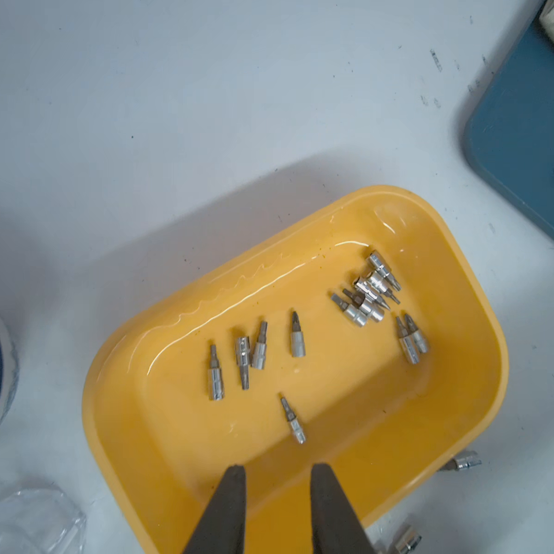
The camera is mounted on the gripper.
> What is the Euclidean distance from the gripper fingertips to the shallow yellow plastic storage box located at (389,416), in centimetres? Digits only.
18.7
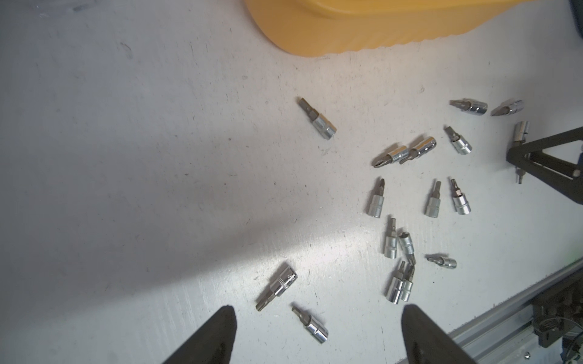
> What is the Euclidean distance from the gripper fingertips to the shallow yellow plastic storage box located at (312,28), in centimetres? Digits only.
13.1
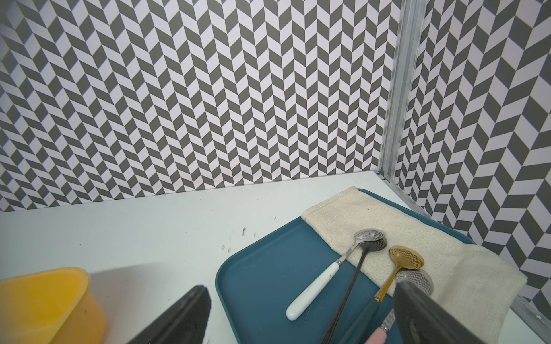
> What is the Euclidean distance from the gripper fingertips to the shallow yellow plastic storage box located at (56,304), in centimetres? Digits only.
29.2
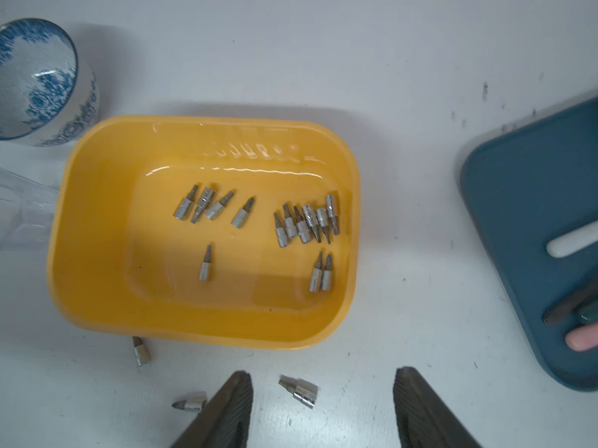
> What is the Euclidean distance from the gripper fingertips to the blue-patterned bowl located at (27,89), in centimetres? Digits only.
40.2
